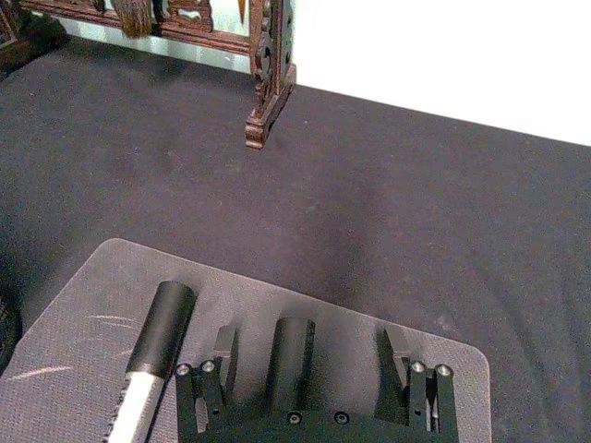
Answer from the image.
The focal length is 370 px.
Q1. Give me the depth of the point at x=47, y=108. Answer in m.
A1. 0.309

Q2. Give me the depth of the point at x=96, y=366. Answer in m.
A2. 0.176

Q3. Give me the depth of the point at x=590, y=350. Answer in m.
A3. 0.196

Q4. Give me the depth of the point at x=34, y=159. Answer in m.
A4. 0.270

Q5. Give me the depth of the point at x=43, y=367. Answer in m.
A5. 0.175

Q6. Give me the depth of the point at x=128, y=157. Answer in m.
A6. 0.275

